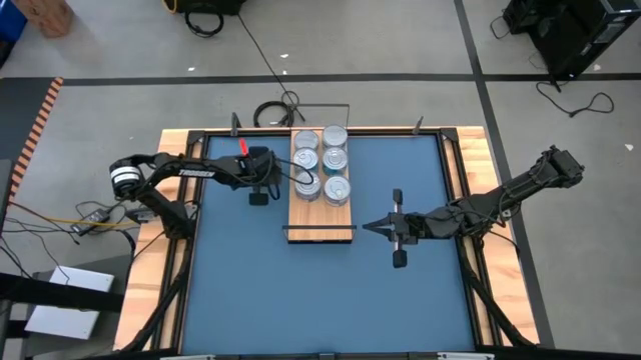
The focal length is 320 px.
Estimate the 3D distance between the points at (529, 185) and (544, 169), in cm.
4.6
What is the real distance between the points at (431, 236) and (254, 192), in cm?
55.7
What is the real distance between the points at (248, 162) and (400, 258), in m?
0.468
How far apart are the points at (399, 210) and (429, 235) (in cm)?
9.1
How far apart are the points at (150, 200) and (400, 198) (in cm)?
60.5
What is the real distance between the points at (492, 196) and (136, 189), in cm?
78.0
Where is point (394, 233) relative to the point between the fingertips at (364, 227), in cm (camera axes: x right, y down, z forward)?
6.6, 0.9, -3.8
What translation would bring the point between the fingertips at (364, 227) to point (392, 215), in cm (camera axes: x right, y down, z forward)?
6.2, -3.4, -3.4
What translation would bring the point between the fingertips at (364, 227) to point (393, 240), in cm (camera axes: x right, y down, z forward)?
6.3, 2.5, -4.1
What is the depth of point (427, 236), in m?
0.735
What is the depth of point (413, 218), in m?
0.713
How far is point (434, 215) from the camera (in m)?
0.662
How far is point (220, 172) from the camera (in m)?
0.809
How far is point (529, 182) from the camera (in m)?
0.696
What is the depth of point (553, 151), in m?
0.736
